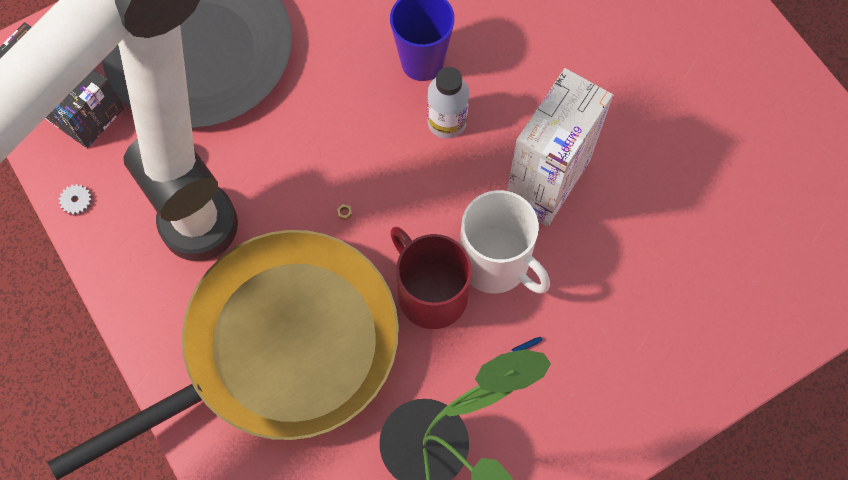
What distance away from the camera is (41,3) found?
2313 millimetres

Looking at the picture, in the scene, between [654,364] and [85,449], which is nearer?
[85,449]

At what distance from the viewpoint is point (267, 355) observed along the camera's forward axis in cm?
122.5

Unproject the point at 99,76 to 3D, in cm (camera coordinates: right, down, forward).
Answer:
(-38.1, -19.2, 126.6)

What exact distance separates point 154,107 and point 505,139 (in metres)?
0.490

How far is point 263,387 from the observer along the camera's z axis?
121.2cm

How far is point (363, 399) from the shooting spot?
3.860ft

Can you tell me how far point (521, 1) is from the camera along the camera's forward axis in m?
1.388

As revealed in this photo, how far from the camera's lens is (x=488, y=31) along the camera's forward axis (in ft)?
4.504

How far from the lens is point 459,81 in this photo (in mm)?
1226

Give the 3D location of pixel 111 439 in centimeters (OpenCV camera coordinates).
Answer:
(-32.9, 21.0, 113.4)

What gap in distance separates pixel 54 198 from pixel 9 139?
499mm

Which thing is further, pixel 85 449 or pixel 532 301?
pixel 532 301

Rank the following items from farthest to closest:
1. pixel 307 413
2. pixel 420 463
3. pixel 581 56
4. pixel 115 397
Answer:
pixel 115 397 > pixel 581 56 > pixel 307 413 > pixel 420 463

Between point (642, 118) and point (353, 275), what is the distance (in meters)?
0.409

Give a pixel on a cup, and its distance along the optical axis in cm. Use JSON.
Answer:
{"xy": [422, 29], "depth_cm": 133.5}

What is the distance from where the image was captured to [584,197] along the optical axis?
129.5 centimetres

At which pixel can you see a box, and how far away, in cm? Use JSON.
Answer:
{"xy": [558, 143], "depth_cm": 112.6}

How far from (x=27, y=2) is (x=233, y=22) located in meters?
1.145
